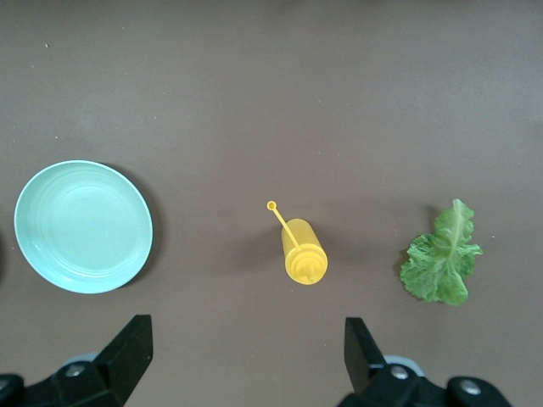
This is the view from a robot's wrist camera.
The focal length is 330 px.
which one closer to gripper, the yellow squeeze bottle or the lettuce leaf?
=> The yellow squeeze bottle
How close are the fingertips to the mint green plate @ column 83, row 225, distance-wise?
=> 43.1 cm
